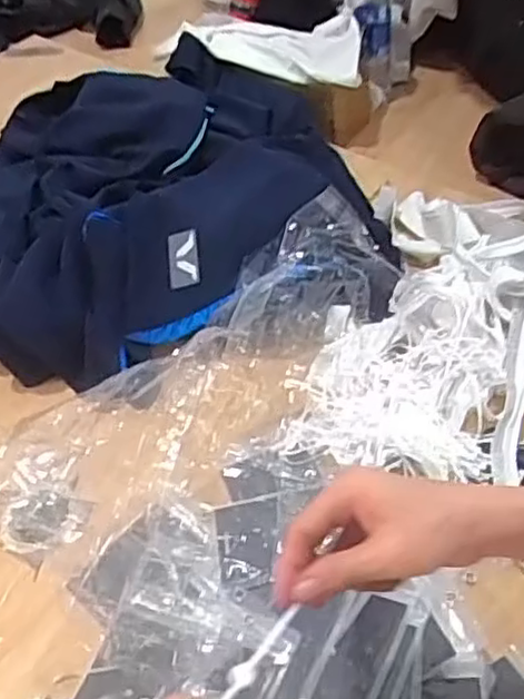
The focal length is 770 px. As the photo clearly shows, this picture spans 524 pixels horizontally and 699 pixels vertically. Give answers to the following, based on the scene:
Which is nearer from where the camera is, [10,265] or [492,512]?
[492,512]

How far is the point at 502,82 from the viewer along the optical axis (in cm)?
119.4

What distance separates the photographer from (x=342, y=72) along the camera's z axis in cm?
99.2

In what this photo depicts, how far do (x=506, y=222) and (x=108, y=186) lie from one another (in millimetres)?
429

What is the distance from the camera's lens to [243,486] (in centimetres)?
66.4

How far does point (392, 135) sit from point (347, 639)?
73.8 centimetres

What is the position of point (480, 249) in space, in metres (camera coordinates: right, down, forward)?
(0.221, -0.101, 0.764)

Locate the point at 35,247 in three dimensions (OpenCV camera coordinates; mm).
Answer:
(-213, -95, 748)

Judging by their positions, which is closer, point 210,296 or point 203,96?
point 210,296

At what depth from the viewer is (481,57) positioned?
1154mm

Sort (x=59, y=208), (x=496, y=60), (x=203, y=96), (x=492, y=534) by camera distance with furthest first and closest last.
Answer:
(x=496, y=60), (x=203, y=96), (x=59, y=208), (x=492, y=534)

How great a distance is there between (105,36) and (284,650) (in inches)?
41.33

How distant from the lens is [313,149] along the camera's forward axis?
928 mm

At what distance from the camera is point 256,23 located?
101.5 cm

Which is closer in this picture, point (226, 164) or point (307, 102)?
point (226, 164)

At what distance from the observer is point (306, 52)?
100.4cm

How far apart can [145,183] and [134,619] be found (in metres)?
0.457

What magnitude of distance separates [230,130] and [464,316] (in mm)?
368

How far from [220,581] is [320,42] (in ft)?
2.358

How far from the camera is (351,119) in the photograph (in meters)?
1.013

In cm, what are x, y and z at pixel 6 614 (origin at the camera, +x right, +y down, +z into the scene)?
(-19.9, 20.8, 61.0)

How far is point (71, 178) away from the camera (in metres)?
0.849

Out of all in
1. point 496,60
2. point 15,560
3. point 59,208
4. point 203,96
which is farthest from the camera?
point 496,60
